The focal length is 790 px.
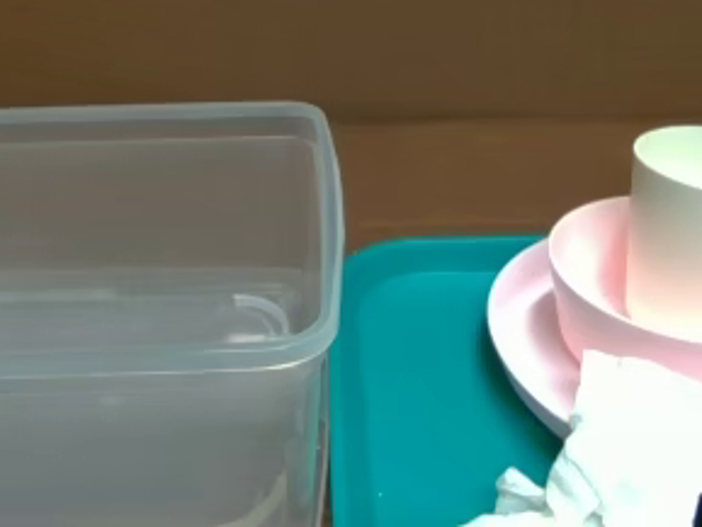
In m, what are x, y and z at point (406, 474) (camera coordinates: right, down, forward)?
(0.022, 0.082, 0.314)

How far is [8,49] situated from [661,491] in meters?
0.534

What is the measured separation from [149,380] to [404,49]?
1.389 feet

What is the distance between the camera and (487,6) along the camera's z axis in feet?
1.860

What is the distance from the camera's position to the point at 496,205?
0.499m

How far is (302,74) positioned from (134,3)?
133 mm

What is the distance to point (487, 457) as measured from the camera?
12.66 inches

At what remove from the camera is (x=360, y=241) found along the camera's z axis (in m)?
0.465

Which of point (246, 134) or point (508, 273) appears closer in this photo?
point (246, 134)

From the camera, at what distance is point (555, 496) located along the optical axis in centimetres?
26.4

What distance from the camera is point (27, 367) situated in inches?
8.55

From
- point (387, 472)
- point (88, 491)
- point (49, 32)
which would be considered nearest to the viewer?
point (88, 491)

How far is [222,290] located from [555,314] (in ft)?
0.549

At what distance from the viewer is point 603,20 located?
575mm

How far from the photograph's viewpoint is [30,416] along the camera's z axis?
236mm

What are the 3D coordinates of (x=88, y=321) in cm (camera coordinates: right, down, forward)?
(-13.1, 2.9, 39.0)

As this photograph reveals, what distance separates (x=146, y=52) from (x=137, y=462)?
0.405 metres

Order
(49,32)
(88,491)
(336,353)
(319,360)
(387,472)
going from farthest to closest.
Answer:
(49,32), (336,353), (387,472), (88,491), (319,360)

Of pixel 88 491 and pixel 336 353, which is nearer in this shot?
pixel 88 491

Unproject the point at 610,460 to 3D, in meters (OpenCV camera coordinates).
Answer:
(0.086, 0.065, 0.268)

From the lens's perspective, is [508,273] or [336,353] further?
[508,273]

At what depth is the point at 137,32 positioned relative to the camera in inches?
22.54

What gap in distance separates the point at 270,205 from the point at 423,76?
257 millimetres
